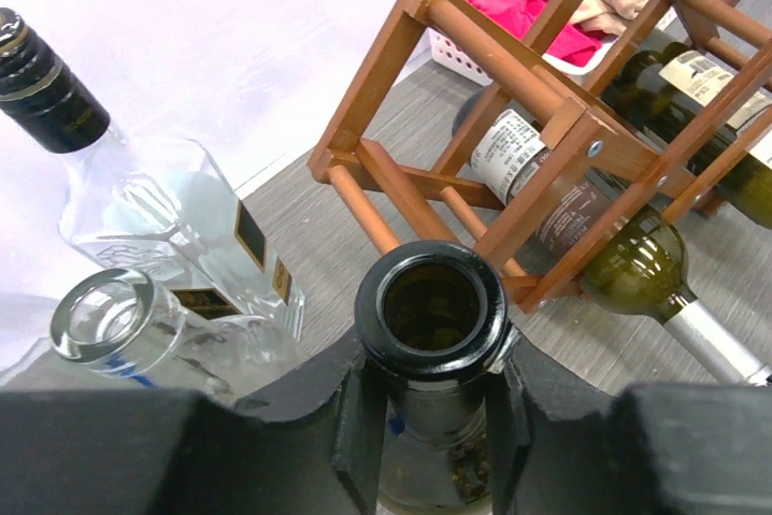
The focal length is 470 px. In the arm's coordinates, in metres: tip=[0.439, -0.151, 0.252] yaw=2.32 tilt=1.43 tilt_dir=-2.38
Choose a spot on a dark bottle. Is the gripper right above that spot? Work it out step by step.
Dark bottle: at (437, 332)
Spot straight below the gripper: (433, 316)
Gap right in the picture ≈ 0.003 m
Gap up in the picture ≈ -0.011 m
Picture right, in the arm's axes = (cos(yaw), sin(yaw)) = (cos(2.32), sin(2.32)) = (-0.681, 0.732)
Picture up, in the arm's axes = (-sin(yaw), cos(yaw)) = (-0.732, -0.681)
Move = gap right · picture right + gap up · picture up = 0.003 · (-0.681, 0.732) + (-0.011) · (-0.732, -0.681) = (0.006, 0.010) m
New position = tip + move = (0.439, -0.151) + (0.006, 0.010) = (0.445, -0.141) m
Length of the move = √(0.006² + 0.010²) = 0.012 m
Lined up (within 0.02 m)? 0.012 < 0.02, so yes
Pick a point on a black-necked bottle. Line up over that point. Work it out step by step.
Black-necked bottle: at (158, 219)
Spot straight below the gripper: (433, 316)
Gap right in the picture ≈ -0.142 m
Gap up in the picture ≈ 0.075 m
Picture right, in the arm's axes = (cos(yaw), sin(yaw)) = (cos(2.32), sin(2.32)) = (-0.681, 0.732)
Picture up, in the arm's axes = (-sin(yaw), cos(yaw)) = (-0.732, -0.681)
Move = gap right · picture right + gap up · picture up = -0.142 · (-0.681, 0.732) + 0.075 · (-0.732, -0.681) = (0.042, -0.155) m
New position = tip + move = (0.439, -0.151) + (0.042, -0.155) = (0.481, -0.306) m
Length of the move = √(0.042² + (-0.155)²) = 0.161 m
Already lined up (within 0.02 m)? 0.161 ≥ 0.02, so no
